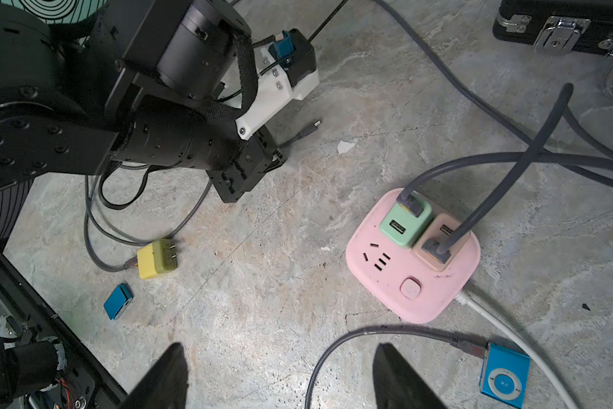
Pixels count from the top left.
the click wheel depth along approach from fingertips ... 0.10 m
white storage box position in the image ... can't see any white storage box
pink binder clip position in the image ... not in the image
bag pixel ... no bag in this image
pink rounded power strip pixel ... (x=436, y=297)
